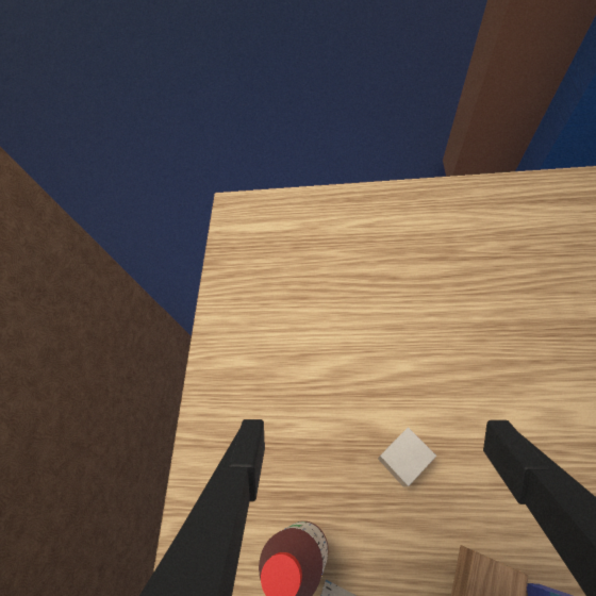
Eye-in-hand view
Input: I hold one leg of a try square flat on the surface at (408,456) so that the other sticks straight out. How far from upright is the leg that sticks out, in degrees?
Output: 0
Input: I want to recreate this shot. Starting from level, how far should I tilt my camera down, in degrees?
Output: 62
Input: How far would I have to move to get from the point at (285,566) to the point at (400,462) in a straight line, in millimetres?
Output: 186
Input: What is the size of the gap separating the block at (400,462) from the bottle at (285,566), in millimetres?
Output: 104
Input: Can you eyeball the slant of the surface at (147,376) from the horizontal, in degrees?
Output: 90
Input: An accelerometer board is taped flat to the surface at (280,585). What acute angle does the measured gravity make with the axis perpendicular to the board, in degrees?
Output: 0
